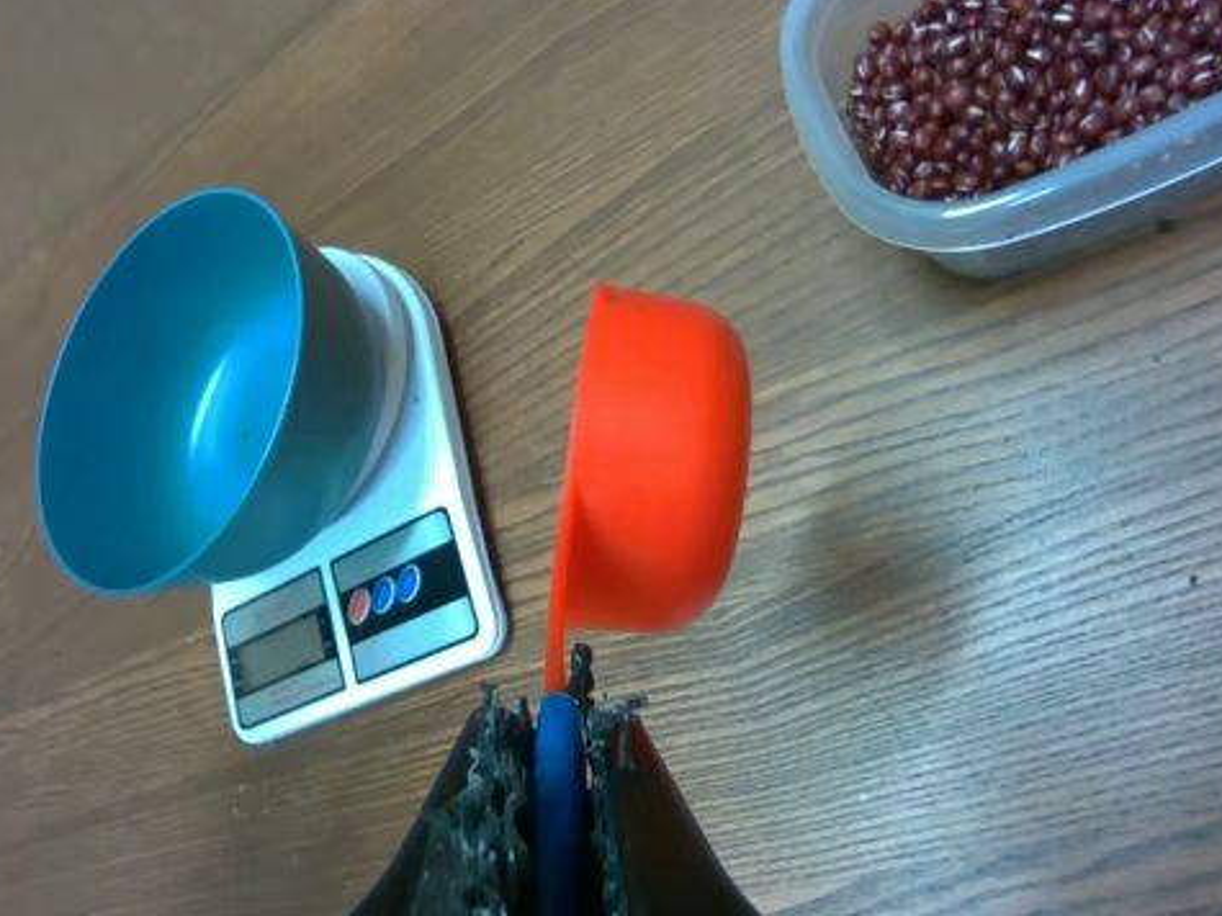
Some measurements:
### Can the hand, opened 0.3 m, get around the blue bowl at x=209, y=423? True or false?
true

